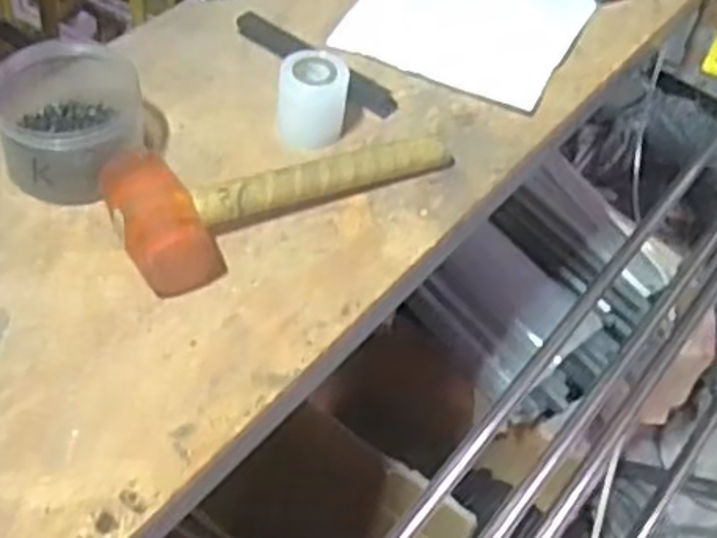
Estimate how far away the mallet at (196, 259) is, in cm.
74.5
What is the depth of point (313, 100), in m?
0.773
